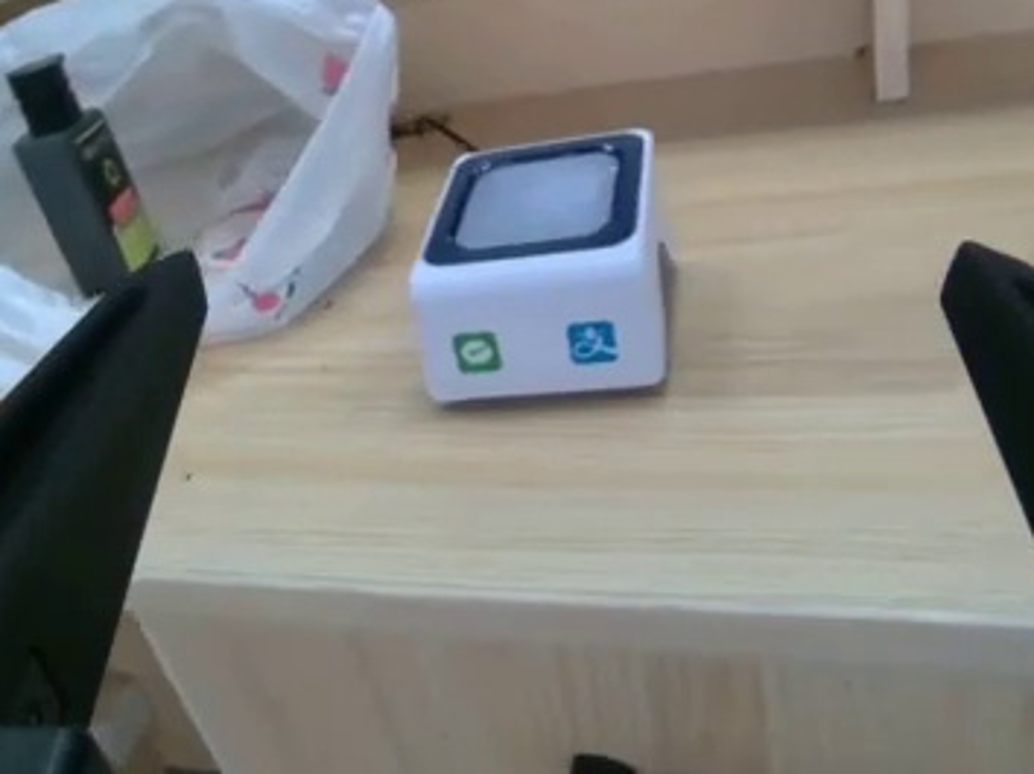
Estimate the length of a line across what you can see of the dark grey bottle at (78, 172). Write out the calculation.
Actual span ≈ 5.7 cm
Edges: (32, 194), (120, 153)
Span in the image = sqrt((120 - 32)^2 + (194 - 153)^2) = 97 px
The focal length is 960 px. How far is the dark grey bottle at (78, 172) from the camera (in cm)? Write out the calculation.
Depth = focal length * actual span / span in the image = 960 * 5.7 / 97 = 56.4 cm
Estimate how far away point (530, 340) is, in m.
0.366
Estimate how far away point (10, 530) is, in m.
0.079
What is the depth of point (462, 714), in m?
0.335
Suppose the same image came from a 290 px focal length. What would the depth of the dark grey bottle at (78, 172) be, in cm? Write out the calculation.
Depth = focal length * actual span / span in the image = 290 * 5.7 / 97 = 17.0 cm
